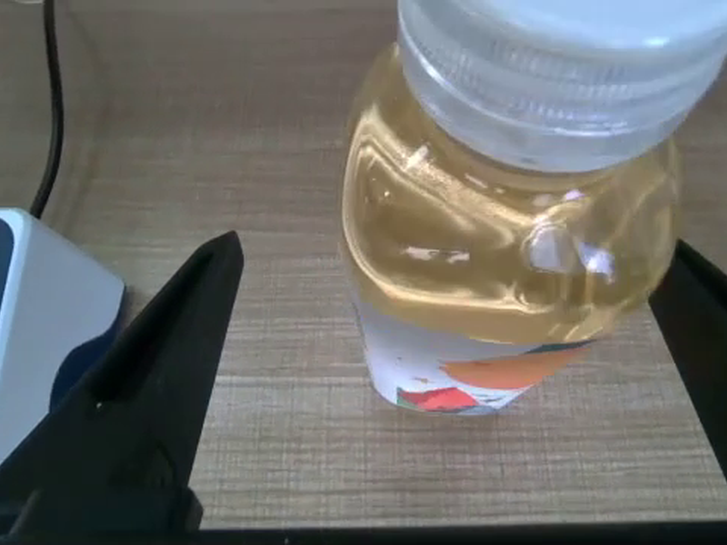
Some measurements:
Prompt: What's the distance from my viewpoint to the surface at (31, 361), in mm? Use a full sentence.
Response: In camera coordinates, the surface at (31, 361) has a depth of 185 mm.

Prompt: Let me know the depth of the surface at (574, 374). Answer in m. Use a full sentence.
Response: The camera sees the surface at (574, 374) at a depth of 0.22 m.

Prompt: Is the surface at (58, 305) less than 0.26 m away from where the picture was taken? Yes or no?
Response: Yes

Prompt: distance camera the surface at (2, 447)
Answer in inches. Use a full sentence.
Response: Relative to the camera, the surface at (2, 447) sits at a depth of 7 in.

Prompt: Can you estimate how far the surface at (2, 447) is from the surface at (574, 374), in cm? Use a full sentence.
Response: The Euclidean distance from the surface at (574, 374) to the surface at (2, 447) measures 22 cm.

